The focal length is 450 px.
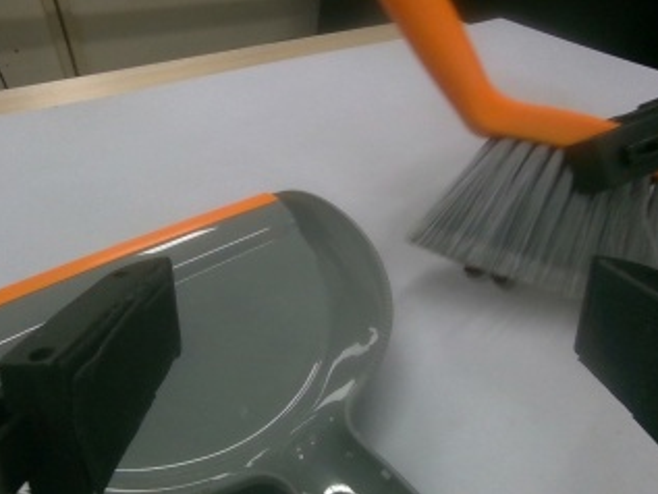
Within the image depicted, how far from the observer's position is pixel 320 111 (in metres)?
0.369

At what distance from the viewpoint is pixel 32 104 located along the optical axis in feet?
1.210

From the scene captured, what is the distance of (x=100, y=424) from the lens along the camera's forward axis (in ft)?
0.206

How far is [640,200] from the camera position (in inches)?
7.73

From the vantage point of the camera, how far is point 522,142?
0.199m

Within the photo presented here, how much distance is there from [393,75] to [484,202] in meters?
0.282

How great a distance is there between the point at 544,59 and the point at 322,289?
467mm

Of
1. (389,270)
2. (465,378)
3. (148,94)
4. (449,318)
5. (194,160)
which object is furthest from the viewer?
(148,94)

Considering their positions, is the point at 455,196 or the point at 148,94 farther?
the point at 148,94

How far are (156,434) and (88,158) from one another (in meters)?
0.203

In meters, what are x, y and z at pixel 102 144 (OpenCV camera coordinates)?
(-0.153, -0.070, 0.303)

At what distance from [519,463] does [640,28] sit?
872mm

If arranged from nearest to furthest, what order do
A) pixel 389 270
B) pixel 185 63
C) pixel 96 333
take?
1. pixel 96 333
2. pixel 389 270
3. pixel 185 63

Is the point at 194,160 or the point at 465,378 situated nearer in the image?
the point at 465,378

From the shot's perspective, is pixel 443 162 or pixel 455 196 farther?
pixel 443 162

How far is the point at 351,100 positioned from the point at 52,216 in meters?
0.249

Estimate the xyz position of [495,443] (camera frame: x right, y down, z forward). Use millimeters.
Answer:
(63, 75, 170)

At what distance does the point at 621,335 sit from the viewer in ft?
0.258

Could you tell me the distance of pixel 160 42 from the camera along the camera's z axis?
4.621 feet

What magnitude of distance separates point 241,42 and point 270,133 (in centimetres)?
140.9

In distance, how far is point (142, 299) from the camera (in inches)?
2.87

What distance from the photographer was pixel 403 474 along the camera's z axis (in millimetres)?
159

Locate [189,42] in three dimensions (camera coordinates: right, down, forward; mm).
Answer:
(-454, -668, 1460)
